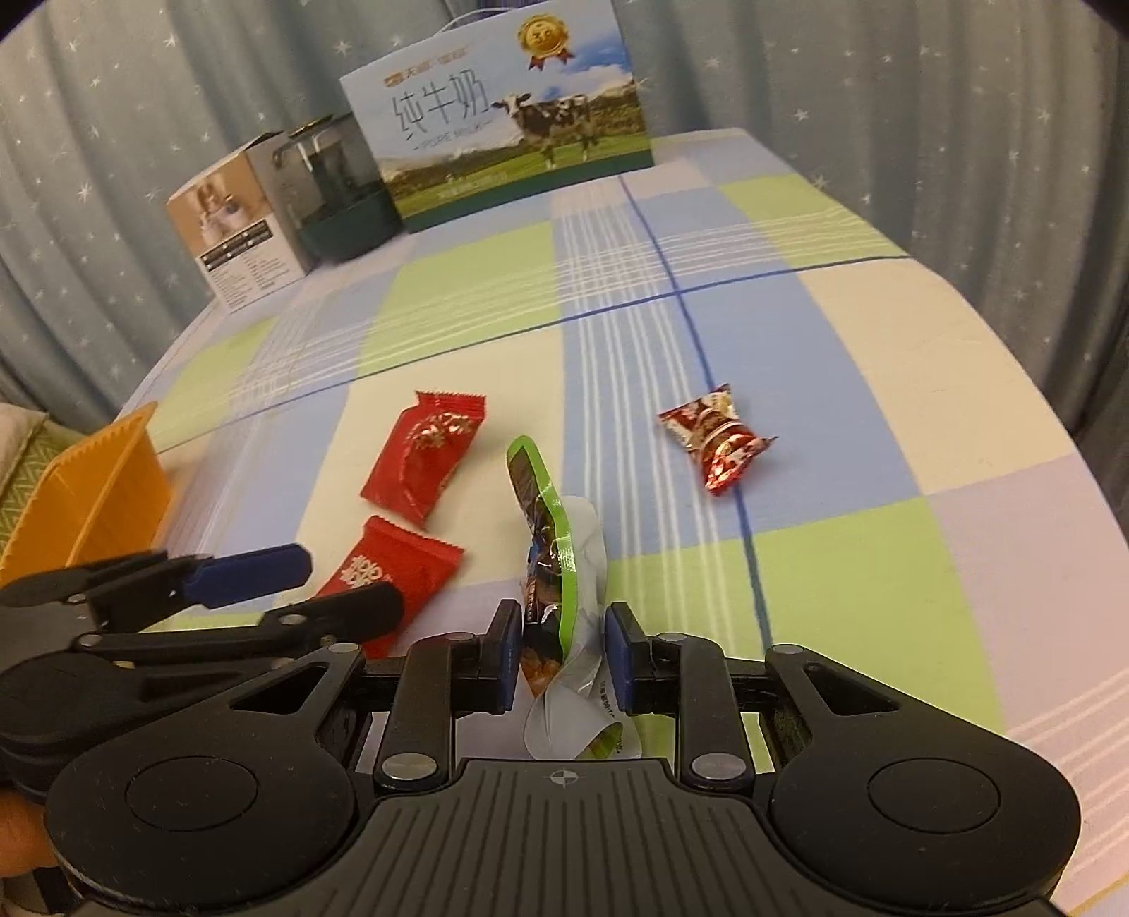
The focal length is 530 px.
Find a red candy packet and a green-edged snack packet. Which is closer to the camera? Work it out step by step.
Red candy packet: pixel (432, 434), depth ≈ 23.3 cm
Green-edged snack packet: pixel (550, 584), depth ≈ 13.9 cm
Comparison: 13.9 < 23.3
Answer: green-edged snack packet
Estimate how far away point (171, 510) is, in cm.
31.5
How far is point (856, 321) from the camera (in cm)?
24.5
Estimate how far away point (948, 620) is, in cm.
14.3
